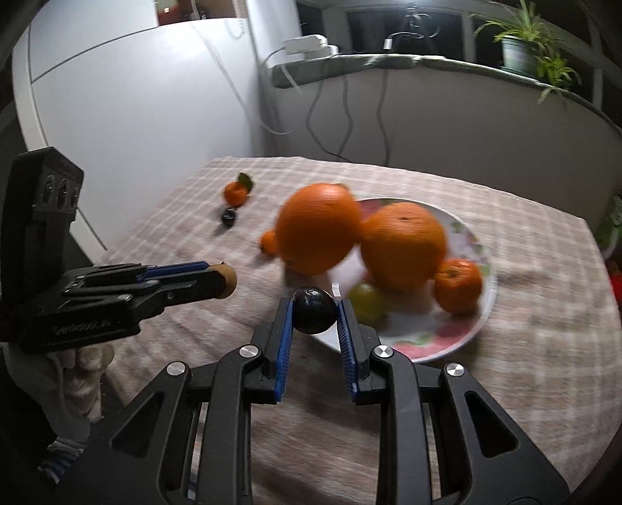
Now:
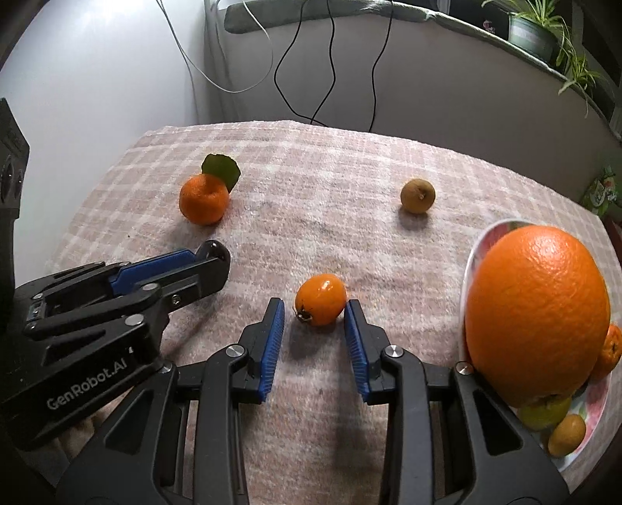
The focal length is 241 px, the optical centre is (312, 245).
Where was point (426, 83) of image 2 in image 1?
[423, 119]
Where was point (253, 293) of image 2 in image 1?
[242, 230]
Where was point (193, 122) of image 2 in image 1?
[250, 154]
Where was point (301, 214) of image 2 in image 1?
[276, 202]
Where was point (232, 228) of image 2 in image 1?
[245, 208]
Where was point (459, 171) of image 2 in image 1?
[395, 180]
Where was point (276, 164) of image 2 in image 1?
[277, 181]
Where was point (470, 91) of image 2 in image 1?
[462, 120]
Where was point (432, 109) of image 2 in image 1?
[432, 141]
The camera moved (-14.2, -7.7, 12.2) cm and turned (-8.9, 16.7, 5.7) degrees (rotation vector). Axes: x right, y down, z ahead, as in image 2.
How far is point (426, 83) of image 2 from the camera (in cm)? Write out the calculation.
Same point in image 1: (423, 119)
Lens distortion: too large to triangulate
Depth: about 37.6 cm
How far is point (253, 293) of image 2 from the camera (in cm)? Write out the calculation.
Same point in image 1: (242, 230)
Lens distortion: small
Corrected for the turn = (242, 230) rotated by (8.9, -16.7, -5.7) degrees = (150, 199)
Disparity in x = 150 - 253 = -103 px
Pixels from centre = 150 - 312 = -162 px
Depth = (focal length * move right - pixels from centre * move ahead) / disparity = (241 * (-14.2) - (-162) * 12.2) / (-103) = (-3422.2 - (-1976.4)) / (-103) = -1445.8 / (-103) = 14.0 cm
